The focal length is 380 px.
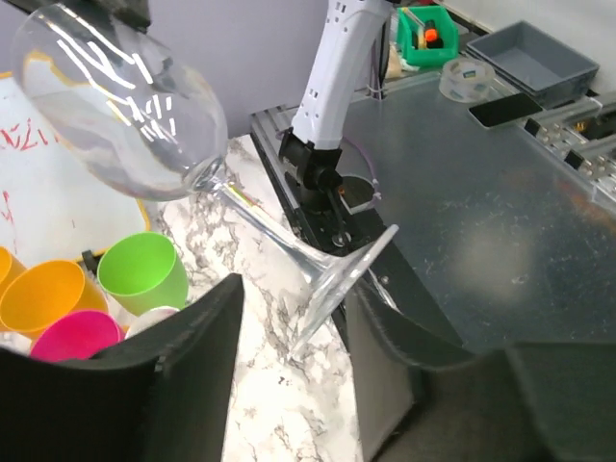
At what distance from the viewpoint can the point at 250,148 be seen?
77.7cm

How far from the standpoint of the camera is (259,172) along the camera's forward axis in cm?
72.9

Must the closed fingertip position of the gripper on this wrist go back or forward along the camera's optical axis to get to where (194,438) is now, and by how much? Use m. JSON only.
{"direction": "back", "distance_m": 0.063}

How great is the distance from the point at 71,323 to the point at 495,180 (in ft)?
2.231

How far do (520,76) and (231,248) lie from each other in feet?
7.676

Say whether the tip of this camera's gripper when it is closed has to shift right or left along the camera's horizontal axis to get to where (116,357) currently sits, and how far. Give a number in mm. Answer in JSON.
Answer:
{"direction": "left", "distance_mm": 29}

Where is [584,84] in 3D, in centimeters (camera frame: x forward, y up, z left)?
(210.5, 85.5, -154.4)

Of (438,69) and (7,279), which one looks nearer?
(7,279)

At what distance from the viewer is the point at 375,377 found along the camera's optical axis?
84 millimetres

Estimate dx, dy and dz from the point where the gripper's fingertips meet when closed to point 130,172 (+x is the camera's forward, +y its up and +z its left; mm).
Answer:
(12, 46, 71)

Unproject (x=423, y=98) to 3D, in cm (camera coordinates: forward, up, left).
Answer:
(85.4, 31.2, -25.4)

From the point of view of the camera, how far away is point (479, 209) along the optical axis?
643 mm

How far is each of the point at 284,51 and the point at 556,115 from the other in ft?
1.865

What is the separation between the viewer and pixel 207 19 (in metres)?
0.670

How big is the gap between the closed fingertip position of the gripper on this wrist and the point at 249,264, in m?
0.457

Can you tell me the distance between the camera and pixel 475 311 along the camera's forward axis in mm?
526

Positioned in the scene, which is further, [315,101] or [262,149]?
[262,149]

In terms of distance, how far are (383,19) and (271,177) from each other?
355 millimetres

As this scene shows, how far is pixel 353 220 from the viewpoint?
0.637m

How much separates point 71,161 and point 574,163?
2.815 feet

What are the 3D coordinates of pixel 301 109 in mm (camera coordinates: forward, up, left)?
(519, 174, 13)

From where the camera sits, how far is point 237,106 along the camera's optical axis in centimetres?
81.9

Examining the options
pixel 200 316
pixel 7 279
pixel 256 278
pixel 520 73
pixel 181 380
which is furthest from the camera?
pixel 520 73

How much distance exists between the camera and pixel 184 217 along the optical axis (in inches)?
26.23

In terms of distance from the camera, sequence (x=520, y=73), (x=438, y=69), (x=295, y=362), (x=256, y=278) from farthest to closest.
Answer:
1. (x=520, y=73)
2. (x=438, y=69)
3. (x=256, y=278)
4. (x=295, y=362)

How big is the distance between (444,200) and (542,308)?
9.09 inches

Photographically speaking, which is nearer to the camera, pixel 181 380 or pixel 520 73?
pixel 181 380
